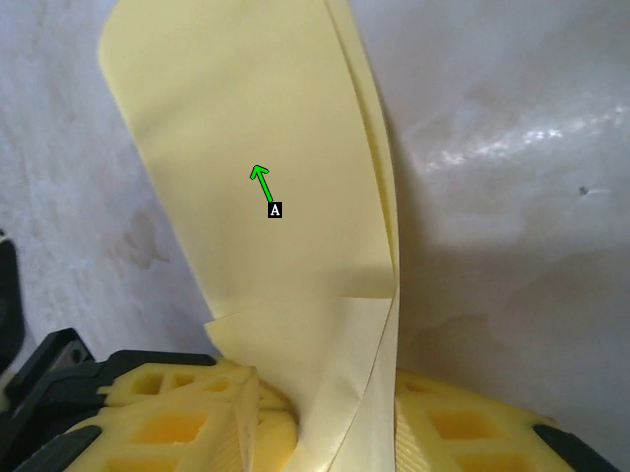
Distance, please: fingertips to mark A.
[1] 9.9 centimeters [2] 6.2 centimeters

[2] 6.2 centimeters

